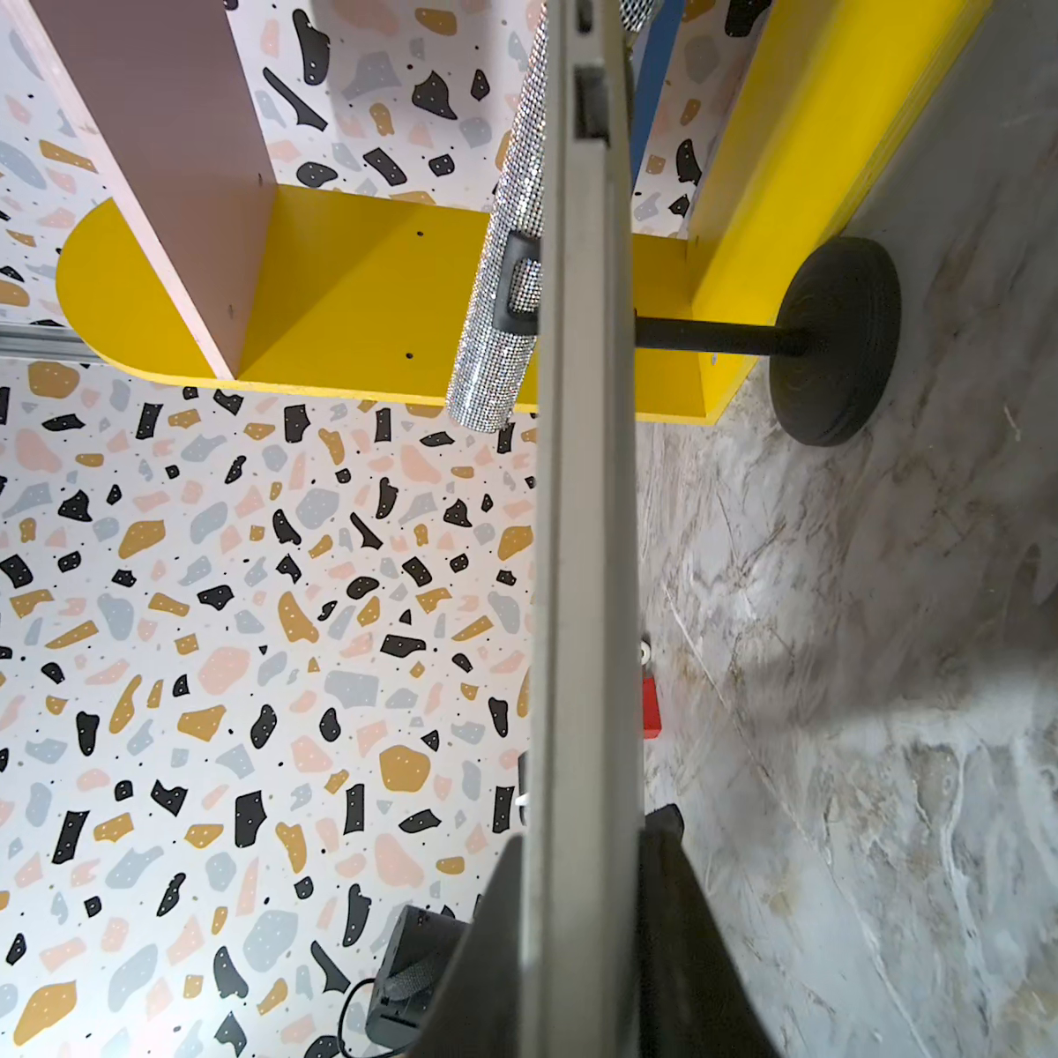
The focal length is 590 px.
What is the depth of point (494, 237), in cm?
28.2
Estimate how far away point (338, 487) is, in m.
0.871
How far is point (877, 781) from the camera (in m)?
0.310
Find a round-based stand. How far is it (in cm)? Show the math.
Location: (830, 368)
Edges: (780, 332), (896, 352)
Apparent span = √((896 − 780)² + (352 − 332)²) = 118 px
Real span ≈ 6.8 cm
Depth = focal length × real span ÷ apparent span = 590 × 6.8 ÷ 118 = 34.0 cm
